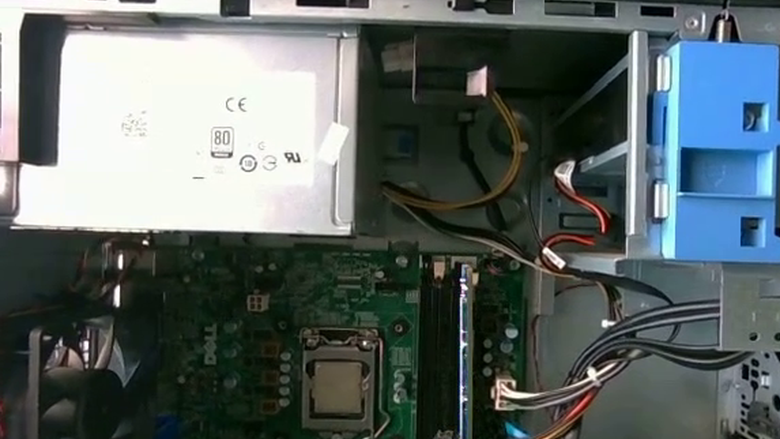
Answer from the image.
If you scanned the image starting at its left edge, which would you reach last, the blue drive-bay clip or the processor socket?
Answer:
the blue drive-bay clip
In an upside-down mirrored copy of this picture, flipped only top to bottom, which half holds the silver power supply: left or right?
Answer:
left
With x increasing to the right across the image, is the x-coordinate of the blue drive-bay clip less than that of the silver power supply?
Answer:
no
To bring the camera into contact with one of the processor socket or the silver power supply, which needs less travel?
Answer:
the silver power supply
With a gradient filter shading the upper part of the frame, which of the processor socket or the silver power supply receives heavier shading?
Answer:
the silver power supply
